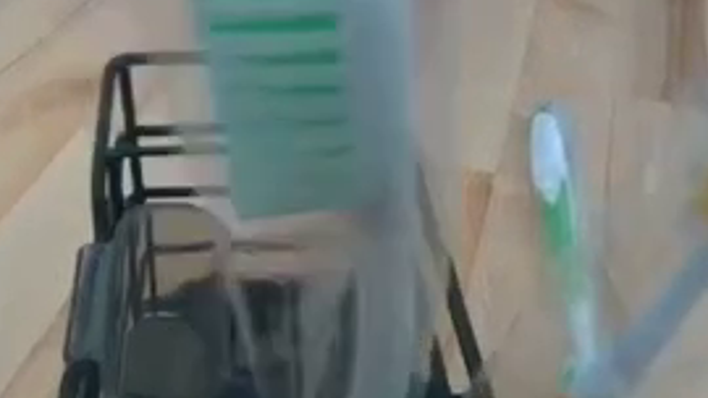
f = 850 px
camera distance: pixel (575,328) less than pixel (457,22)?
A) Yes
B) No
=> A
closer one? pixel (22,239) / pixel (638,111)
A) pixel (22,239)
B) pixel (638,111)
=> A
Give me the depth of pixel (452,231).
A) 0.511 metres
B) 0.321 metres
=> B
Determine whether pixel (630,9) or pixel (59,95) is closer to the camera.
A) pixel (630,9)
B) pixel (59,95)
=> B
